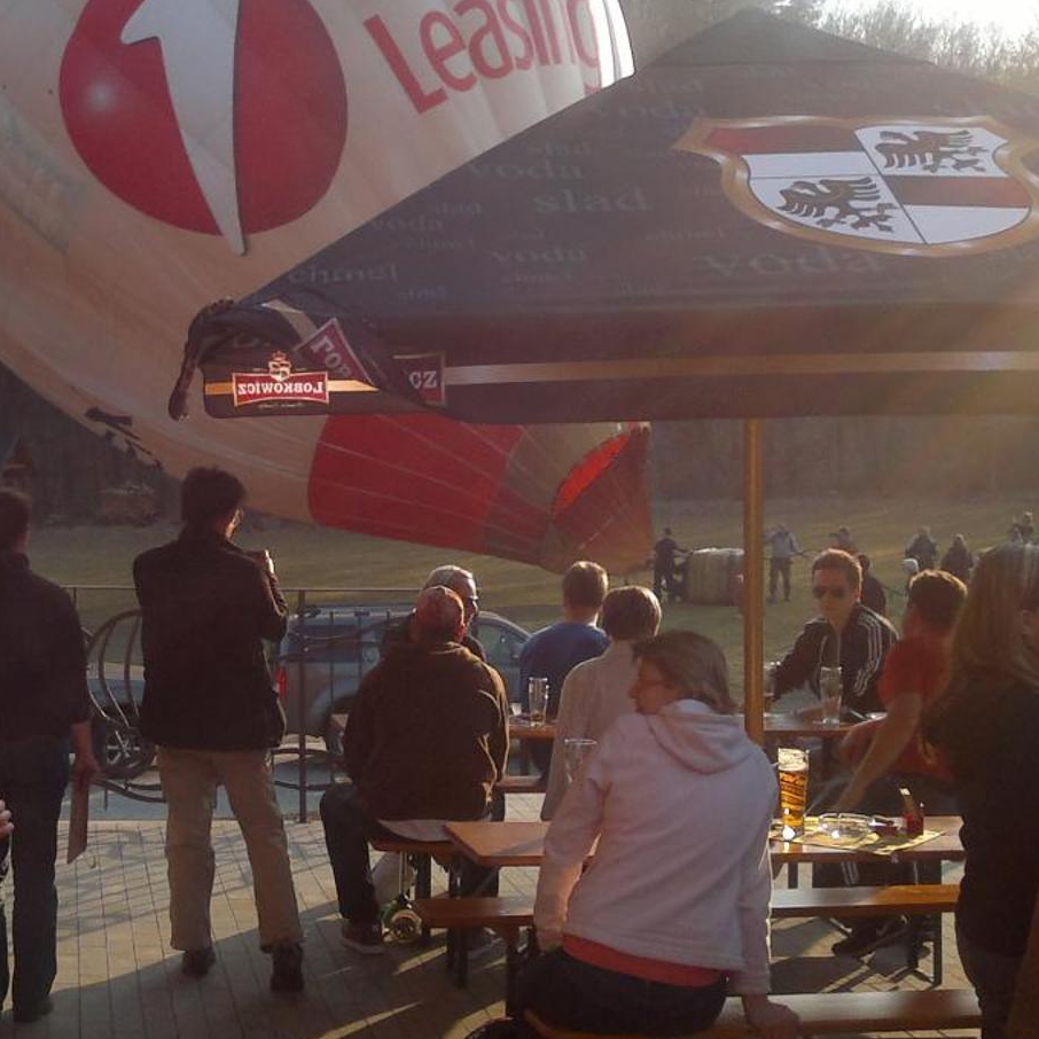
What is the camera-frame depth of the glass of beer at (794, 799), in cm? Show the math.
Edges: (792, 746), (792, 840)
Real span across the line of sight ≈ 32.7 cm
Span in pixels = 840 - 746 = 94 px
Focal length ≈ 2170 px
Distance = focal length · real span / span in pixels = 2170 · 32.7 / 94 = 754.9 cm
